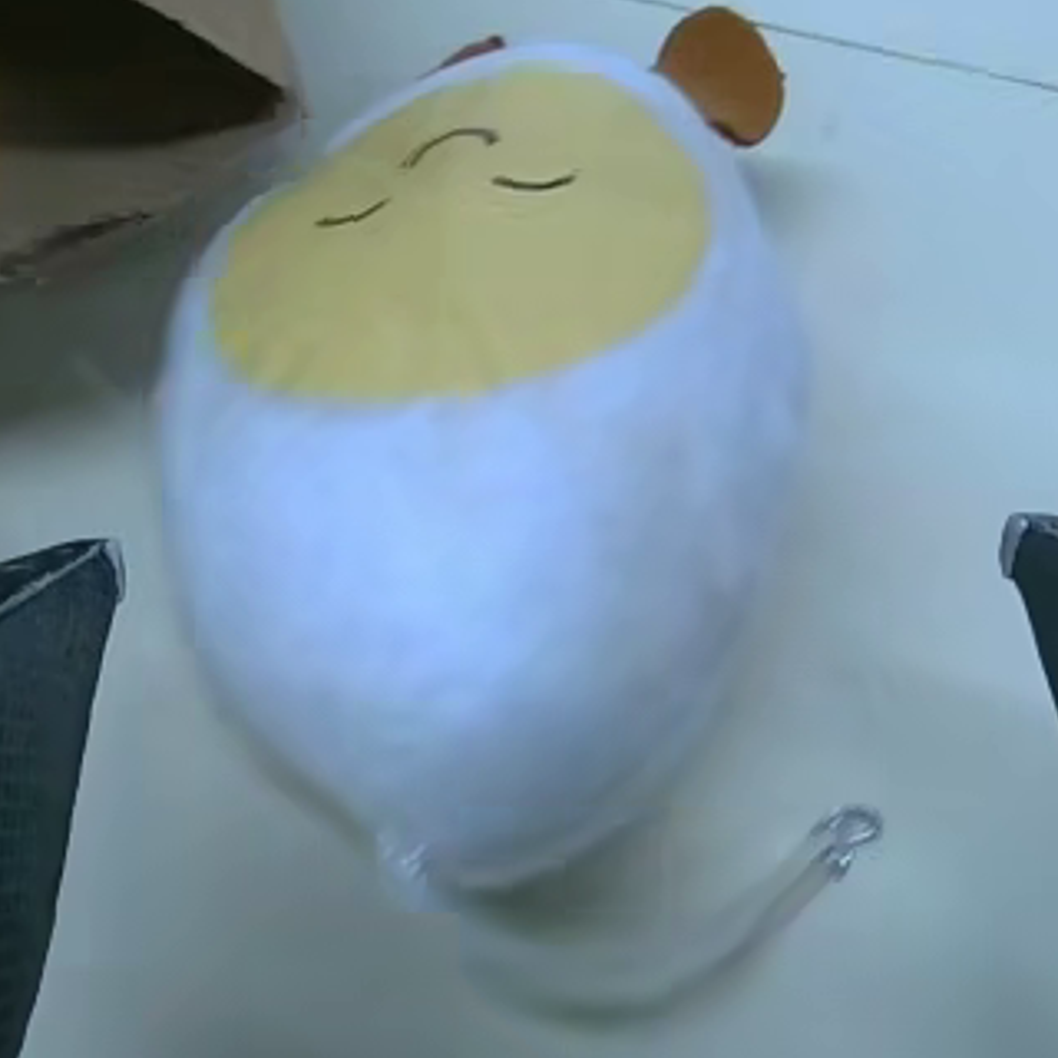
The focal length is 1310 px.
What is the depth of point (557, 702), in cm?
11.0
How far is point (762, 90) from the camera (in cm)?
17.4
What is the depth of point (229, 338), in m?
0.134
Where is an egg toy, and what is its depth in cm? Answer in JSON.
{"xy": [481, 457], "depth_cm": 11.3}
